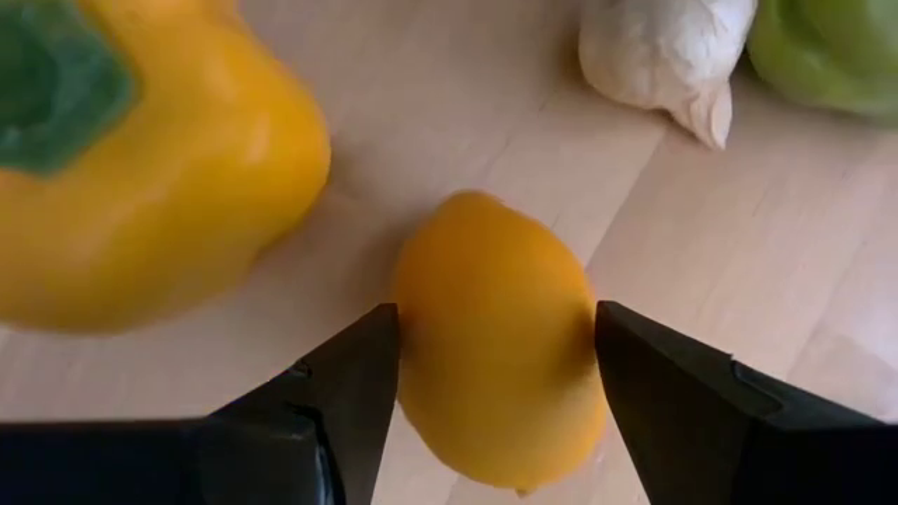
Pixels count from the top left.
Distance from the fingertips to the orange lemon located at 498,337: 0.4in.
